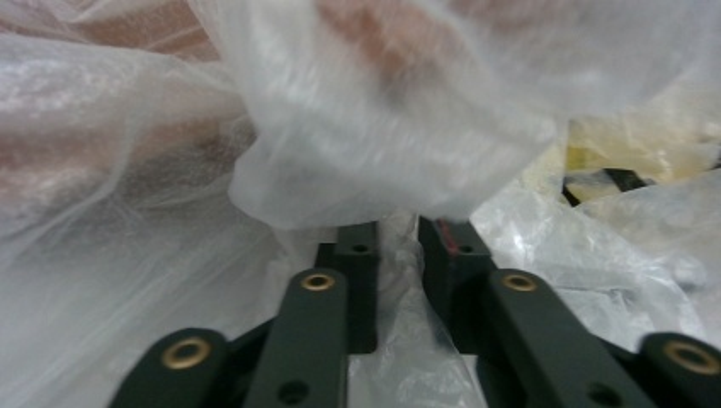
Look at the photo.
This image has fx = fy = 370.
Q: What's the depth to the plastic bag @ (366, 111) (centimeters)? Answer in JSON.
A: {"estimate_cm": 10.6}
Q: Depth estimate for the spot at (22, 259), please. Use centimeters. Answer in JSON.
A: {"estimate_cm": 11.7}
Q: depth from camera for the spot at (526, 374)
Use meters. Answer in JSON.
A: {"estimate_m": 0.057}
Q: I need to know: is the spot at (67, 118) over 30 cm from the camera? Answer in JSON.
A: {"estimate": false}
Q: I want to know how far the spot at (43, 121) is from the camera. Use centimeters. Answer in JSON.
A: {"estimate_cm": 13.5}
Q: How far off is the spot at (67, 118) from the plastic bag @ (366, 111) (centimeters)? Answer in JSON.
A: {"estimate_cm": 12.0}
